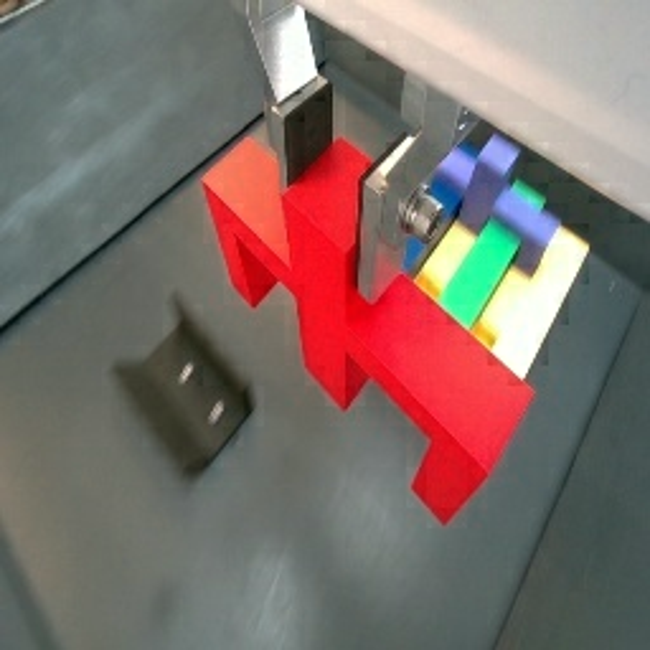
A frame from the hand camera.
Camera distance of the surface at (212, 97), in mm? around 570mm
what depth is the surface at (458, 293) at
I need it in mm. around 390mm
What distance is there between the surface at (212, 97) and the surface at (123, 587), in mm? around 477mm
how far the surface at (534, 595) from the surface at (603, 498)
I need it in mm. around 100mm
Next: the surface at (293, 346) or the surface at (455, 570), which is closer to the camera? the surface at (455, 570)
